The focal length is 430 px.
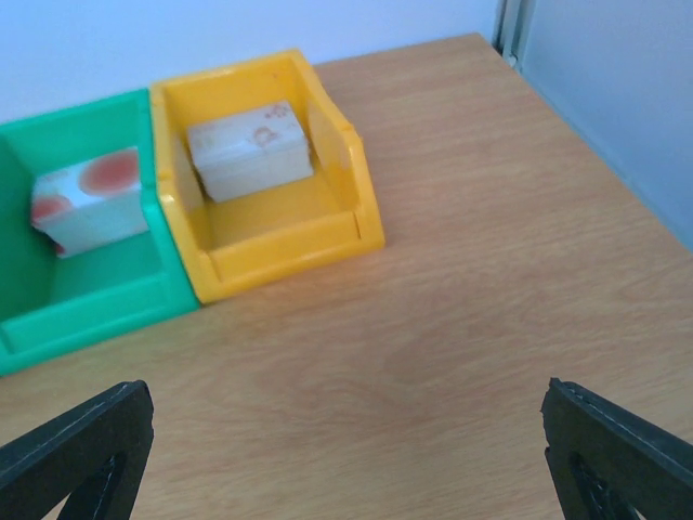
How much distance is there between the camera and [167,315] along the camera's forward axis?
0.823 ft

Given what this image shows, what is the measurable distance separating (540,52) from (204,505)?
1.638ft

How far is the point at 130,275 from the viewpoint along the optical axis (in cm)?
30.4

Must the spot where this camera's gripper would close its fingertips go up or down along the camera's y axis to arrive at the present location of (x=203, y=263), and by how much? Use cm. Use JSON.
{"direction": "up", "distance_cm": 3.0}

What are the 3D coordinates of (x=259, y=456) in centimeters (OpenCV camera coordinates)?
(-4.4, 10.4, 22.0)

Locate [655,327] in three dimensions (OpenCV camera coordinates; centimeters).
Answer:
(18.0, 4.1, 24.3)

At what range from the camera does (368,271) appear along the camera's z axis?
0.289 meters

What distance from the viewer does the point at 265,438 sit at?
226 millimetres

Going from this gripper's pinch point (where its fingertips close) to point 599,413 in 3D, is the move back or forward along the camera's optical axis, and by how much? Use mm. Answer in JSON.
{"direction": "back", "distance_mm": 20}

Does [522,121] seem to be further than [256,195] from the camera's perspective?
Yes

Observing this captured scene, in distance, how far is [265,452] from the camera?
221 mm

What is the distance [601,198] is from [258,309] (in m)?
0.258

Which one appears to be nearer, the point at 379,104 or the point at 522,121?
the point at 522,121

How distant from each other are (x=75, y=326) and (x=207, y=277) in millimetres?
79

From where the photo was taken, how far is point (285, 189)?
1.133ft

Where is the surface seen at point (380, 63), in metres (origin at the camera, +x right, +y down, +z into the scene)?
(0.041, -0.213, 0.466)

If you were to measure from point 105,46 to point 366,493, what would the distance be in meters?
0.464

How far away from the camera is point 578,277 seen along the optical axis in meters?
0.269

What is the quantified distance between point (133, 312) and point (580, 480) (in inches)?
9.28

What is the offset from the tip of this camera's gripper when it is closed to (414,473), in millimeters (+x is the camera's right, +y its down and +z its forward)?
(34, 73, 112)

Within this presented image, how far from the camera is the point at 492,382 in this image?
0.762ft

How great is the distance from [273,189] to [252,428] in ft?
0.619

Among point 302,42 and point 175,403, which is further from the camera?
point 302,42

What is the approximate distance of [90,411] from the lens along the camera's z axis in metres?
0.077

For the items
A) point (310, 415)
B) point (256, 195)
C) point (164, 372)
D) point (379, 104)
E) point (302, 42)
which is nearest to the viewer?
point (310, 415)

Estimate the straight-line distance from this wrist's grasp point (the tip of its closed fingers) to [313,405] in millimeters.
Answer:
148

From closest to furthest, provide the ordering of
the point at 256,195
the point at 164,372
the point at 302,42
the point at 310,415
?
the point at 310,415 < the point at 164,372 < the point at 256,195 < the point at 302,42
